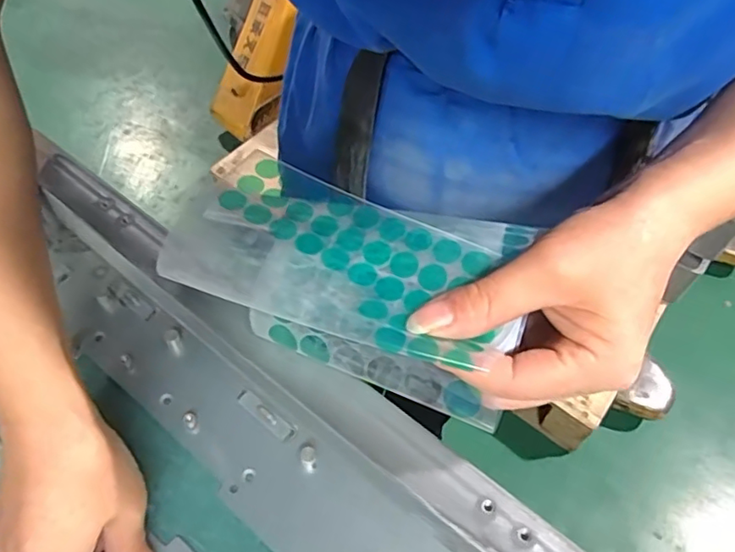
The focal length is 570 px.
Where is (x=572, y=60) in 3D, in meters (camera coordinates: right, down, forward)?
(0.088, -0.093, 0.247)

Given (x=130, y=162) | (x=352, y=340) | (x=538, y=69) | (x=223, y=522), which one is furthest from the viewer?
(x=130, y=162)

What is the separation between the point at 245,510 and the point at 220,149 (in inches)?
53.74

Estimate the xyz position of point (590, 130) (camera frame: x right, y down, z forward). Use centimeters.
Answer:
(14.0, -9.1, 36.0)

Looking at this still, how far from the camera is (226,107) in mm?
1449

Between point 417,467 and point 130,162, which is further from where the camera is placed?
point 130,162

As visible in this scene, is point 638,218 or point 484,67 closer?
point 638,218

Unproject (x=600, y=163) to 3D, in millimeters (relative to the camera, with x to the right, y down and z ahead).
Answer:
(153, -74, 377)

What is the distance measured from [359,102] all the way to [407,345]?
23.0 centimetres

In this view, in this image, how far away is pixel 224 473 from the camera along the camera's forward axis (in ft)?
1.10

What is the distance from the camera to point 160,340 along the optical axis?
0.38 meters

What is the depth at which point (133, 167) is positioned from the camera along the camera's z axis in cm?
147.8

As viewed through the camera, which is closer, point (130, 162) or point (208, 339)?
point (208, 339)

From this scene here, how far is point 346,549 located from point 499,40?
0.27 metres

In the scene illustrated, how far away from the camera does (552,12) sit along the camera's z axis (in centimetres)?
22.9

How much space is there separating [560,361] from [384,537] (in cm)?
16.9

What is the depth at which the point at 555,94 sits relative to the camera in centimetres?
27.2

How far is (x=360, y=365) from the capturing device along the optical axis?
23.0 cm

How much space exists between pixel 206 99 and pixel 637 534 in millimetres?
1496

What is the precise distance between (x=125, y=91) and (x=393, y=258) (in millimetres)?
1627

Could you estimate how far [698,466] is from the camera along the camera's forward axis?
1133 mm

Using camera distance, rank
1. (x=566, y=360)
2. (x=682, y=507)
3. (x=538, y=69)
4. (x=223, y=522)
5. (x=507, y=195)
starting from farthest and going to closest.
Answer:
(x=682, y=507) > (x=507, y=195) > (x=223, y=522) > (x=538, y=69) > (x=566, y=360)

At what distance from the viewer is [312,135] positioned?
433mm
